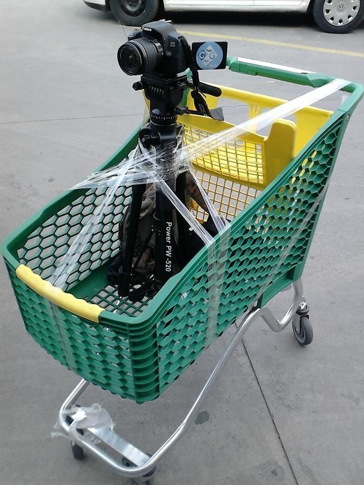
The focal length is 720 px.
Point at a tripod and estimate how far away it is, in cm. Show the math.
Position in the image: (175, 182)
Edge pixels: (154, 291), (165, 79)
Size in pixels = sqrt((165 - 154)**2 + (291 - 79)**2) = 212 px
Real size ~ 54.0 cm
Distance = focal length * real size / size in pixels = 720 * 54.0 / 212 = 183.4 cm
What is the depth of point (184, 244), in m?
2.021
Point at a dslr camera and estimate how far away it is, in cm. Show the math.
Position in the image: (155, 51)
Edge pixels: (117, 53), (189, 48)
Size in pixels = sqrt((189 - 117)**2 + (53 - 48)**2) = 72 px
Real size ~ 16.2 cm
Distance = focal length * real size / size in pixels = 720 * 16.2 / 72 = 162.0 cm
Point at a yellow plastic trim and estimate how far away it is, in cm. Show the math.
Position in the image: (268, 102)
Edge pixels: (189, 92), (322, 126)
Size in pixels = sqrt((322 - 189)**2 + (126 - 92)**2) = 137 px
Real size ~ 38.5 cm
Distance = focal length * real size / size in pixels = 720 * 38.5 / 137 = 202.3 cm
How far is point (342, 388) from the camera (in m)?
2.349
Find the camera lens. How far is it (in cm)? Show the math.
Position in the image: (139, 56)
Edge pixels: (119, 62), (162, 48)
Size in pixels = sqrt((162 - 119)**2 + (62 - 48)**2) = 45 px
Real size ~ 10.1 cm
Distance = focal length * real size / size in pixels = 720 * 10.1 / 45 = 161.6 cm
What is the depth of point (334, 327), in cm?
257.6
